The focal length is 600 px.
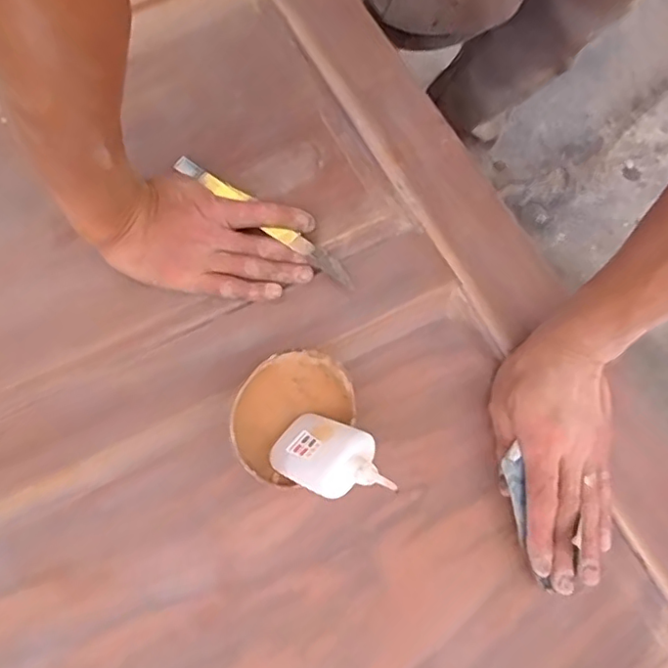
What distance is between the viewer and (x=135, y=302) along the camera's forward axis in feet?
1.591

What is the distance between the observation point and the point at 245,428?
458mm

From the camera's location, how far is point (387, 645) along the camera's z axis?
42.8 centimetres

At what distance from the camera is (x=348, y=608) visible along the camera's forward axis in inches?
17.00

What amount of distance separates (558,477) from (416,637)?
0.150 m

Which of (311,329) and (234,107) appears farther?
(234,107)

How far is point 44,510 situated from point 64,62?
0.315 m

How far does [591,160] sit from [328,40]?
2.238ft

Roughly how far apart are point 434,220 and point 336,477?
0.850ft

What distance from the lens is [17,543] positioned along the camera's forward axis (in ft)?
1.377

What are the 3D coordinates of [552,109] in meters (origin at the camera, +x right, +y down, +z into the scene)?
(0.404, -0.422, 1.150)

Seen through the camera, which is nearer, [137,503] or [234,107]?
[137,503]

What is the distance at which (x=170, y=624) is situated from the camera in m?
0.414

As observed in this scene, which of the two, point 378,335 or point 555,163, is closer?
point 378,335

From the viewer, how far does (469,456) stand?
1.570ft

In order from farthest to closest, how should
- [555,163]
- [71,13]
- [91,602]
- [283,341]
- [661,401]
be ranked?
[555,163] → [661,401] → [283,341] → [91,602] → [71,13]

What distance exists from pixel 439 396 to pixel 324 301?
0.120 meters

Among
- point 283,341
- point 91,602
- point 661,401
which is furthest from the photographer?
point 661,401

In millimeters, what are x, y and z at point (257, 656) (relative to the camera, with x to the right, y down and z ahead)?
(-54, 222, 417)

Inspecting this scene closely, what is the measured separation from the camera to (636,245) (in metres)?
0.409

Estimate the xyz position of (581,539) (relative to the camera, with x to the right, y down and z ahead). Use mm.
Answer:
(170, 142, 438)

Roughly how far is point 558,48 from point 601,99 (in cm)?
50.0

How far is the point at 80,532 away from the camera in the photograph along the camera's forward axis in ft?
1.406
